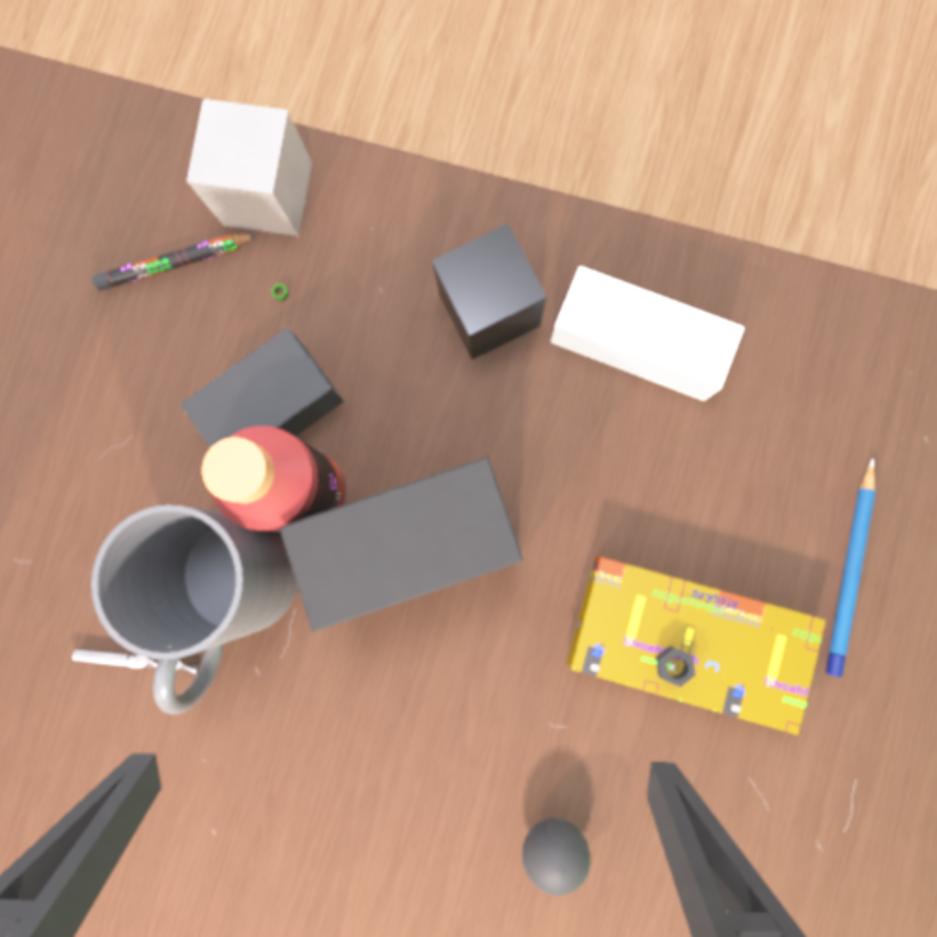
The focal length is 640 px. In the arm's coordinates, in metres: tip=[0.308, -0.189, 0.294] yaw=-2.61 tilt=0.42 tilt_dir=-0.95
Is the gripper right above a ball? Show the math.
Ball: pixel (557, 855)
Going straight down, the gripper lands at: (469, 609)
Error right in the image ≈ 0.053 m
Error up in the image ≈ -0.130 m
Image right, in the arm's axes = (cos(yaw), sin(yaw)) = (cos(-2.61), sin(-2.61)) = (-0.862, -0.507)
Image up, in the arm's axes = (-sin(yaw), cos(yaw)) = (0.507, -0.862)
Move = error right × image right + error up × image up = 0.053 × (-0.862, -0.507) + (-0.130) × (0.507, -0.862) = (-0.112, 0.085) m
Target = tip + move = (0.308, -0.189) + (-0.112, 0.085) = (0.196, -0.104) m
Distance to move = √((-0.112)² + 0.085²) = 0.141 m
Lined up (within 0.02 m)? 0.141 ≥ 0.02, so no
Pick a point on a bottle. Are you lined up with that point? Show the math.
Bottle: pixel (271, 478)
Going straight down, the gripper lands at: (469, 609)
Error right in the image ≈ -0.093 m
Error up in the image ≈ 0.070 m
Image right, in the arm's axes = (cos(yaw), sin(yaw)) = (cos(-2.61), sin(-2.61)) = (-0.862, -0.507)
Image up, in the arm's axes = (-sin(yaw), cos(yaw)) = (0.507, -0.862)
Move = error right × image right + error up × image up = -0.093 × (-0.862, -0.507) + 0.070 × (0.507, -0.862) = (0.116, -0.013) m
Target = tip + move = (0.308, -0.189) + (0.116, -0.013) = (0.424, -0.202) m
Distance to move = √(0.116² + (-0.013)²) = 0.117 m
Lined up (within 0.02 m)? 0.117 ≥ 0.02, so no
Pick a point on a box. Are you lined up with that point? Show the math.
Box: pixel (706, 626)
Going straight down, the gripper lands at: (469, 609)
Error right in the image ≈ 0.141 m
Error up in the image ≈ -0.004 m
Image right, in the arm's axes = (cos(yaw), sin(yaw)) = (cos(-2.61), sin(-2.61)) = (-0.862, -0.507)
Image up, in the arm's axes = (-sin(yaw), cos(yaw)) = (0.507, -0.862)
Move = error right × image right + error up × image up = 0.141 × (-0.862, -0.507) + (-0.004) × (0.507, -0.862) = (-0.124, -0.068) m
Target = tip + move = (0.308, -0.189) + (-0.124, -0.068) = (0.184, -0.257) m
Distance to move = √((-0.124)² + (-0.068)²) = 0.141 m
Lined up (within 0.02 m)? 0.141 ≥ 0.02, so no
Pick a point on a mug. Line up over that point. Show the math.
Mug: pixel (189, 590)
Going straight down, the gripper lands at: (469, 609)
Error right in the image ≈ -0.179 m
Error up in the image ≈ 0.008 m
Image right, in the arm's axes = (cos(yaw), sin(yaw)) = (cos(-2.61), sin(-2.61)) = (-0.862, -0.507)
Image up, in the arm's axes = (-sin(yaw), cos(yaw)) = (0.507, -0.862)
Move = error right × image right + error up × image up = -0.179 × (-0.862, -0.507) + 0.008 × (0.507, -0.862) = (0.158, 0.084) m
Target = tip + move = (0.308, -0.189) + (0.158, 0.084) = (0.466, -0.105) m
Distance to move = √(0.158² + 0.084²) = 0.179 m
Lined up to begin with (within 0.02 m)? 0.179 ≥ 0.02, so no
